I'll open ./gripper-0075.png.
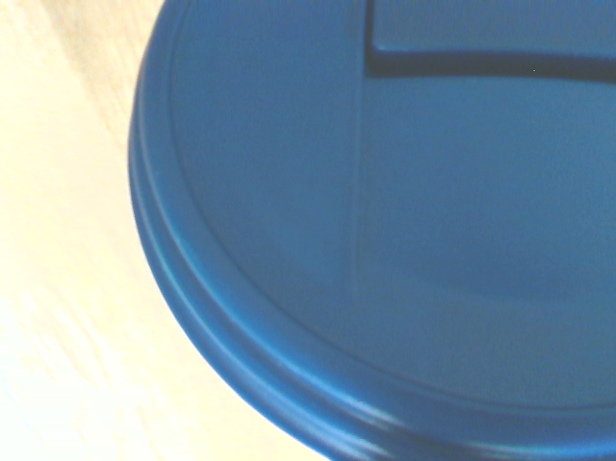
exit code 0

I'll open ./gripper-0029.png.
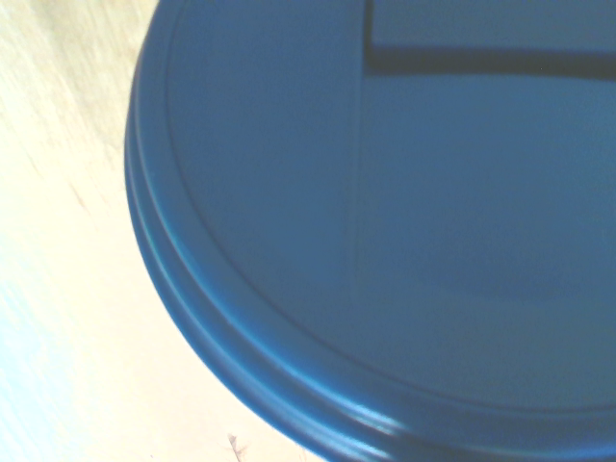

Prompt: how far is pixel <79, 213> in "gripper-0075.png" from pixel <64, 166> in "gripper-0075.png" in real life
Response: 2.7 cm.

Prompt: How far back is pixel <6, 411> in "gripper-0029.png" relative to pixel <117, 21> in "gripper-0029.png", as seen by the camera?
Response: 13.1 cm.

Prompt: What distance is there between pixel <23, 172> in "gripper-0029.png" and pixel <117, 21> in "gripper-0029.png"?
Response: 9.6 cm.

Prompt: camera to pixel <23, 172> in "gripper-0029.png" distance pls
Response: 31.1 cm.

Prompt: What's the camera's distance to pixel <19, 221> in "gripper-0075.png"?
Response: 29.9 cm.

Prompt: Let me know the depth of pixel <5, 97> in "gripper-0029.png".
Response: 28.4 cm.

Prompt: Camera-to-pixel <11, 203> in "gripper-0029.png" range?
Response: 31.9 cm.

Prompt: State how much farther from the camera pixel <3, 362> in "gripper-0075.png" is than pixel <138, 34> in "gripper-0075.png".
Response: 6.5 cm.

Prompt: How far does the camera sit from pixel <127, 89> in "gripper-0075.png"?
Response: 28.2 cm.

